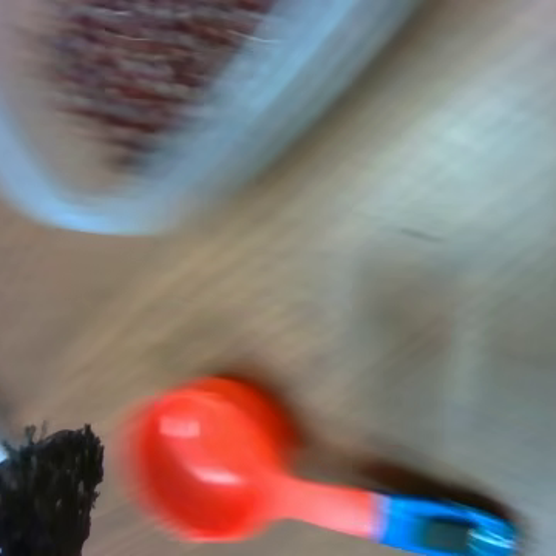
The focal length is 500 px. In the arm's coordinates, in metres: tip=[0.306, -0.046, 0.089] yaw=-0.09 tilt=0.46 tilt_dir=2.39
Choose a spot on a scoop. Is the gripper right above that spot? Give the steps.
Scoop: at (209, 434)
Going straight down, the gripper lands at: (445, 333)
Error right in the picture ~ -0.094 m
Error up in the picture ~ -0.050 m
Picture right, in the arm's axes = (cos(yaw), sin(yaw)) = (cos(-0.09), sin(-0.09)) = (0.996, -0.090)
Picture up, in the arm's axes = (-sin(yaw), cos(yaw)) = (0.090, 0.996)
Move = error right * picture right + error up * picture up = -0.094 * (0.996, -0.090) + (-0.050) * (0.090, 0.996) = (-0.098, -0.041) m
Target = tip + move = (0.306, -0.046) + (-0.098, -0.041) = (0.208, -0.087) m
Length of the move = sqrt((-0.098)**2 + (-0.041)**2) = 0.106 m
Lined up (within 0.02 m)? 0.106 >= 0.02, so no
